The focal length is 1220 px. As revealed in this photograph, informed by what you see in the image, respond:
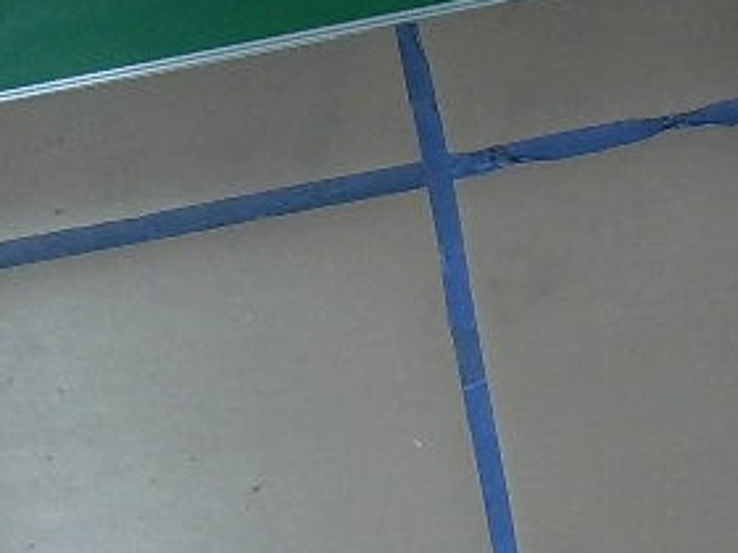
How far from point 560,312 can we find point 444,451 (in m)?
0.072

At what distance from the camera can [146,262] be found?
483 millimetres

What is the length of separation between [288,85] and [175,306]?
97 mm

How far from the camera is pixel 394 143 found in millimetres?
478

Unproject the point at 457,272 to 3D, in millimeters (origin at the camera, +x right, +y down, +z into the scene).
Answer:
(35, -1, 481)

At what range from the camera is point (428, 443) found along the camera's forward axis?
0.485 meters

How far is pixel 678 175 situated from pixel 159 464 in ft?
0.772

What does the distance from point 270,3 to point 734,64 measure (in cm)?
18.6

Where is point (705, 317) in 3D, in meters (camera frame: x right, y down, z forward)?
(0.133, 0.016, 0.479)

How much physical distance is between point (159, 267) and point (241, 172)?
0.162 ft

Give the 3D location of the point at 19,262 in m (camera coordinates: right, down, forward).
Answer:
(-0.137, -0.005, 0.485)

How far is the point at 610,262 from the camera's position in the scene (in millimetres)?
479

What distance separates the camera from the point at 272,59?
478mm

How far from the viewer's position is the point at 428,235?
48.0 centimetres

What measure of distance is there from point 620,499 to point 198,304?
0.186 metres

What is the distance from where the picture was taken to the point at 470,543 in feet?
1.599

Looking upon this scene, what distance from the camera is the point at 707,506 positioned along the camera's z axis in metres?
0.484

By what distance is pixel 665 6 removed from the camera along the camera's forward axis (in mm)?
472
